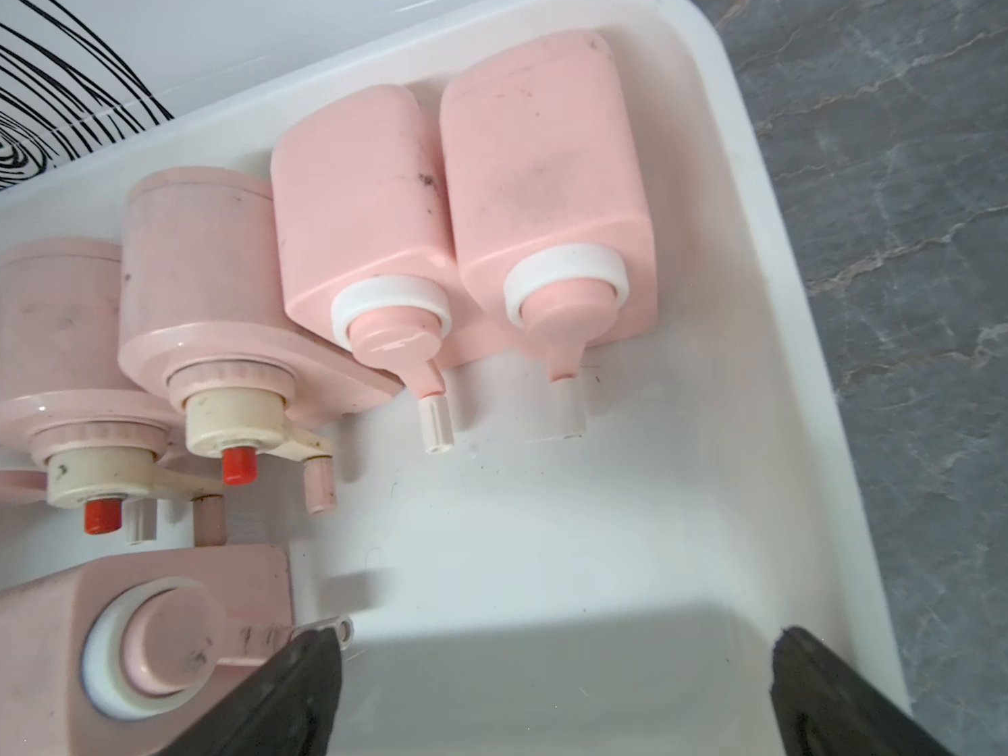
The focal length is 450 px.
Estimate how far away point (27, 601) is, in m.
0.13
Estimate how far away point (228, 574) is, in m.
0.16
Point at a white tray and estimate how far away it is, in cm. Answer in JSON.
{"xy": [578, 585], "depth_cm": 16.7}
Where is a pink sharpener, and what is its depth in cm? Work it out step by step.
Pixel: (551, 225)
Edges: (457, 257), (650, 216)
Apparent size = √((650 − 457)² + (257 − 216)²) = 197 px
Physical size ≈ 5.0 cm
Distance = focal length × physical size / apparent size = 450 × 5.0 / 197 = 11.4 cm
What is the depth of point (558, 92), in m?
0.12
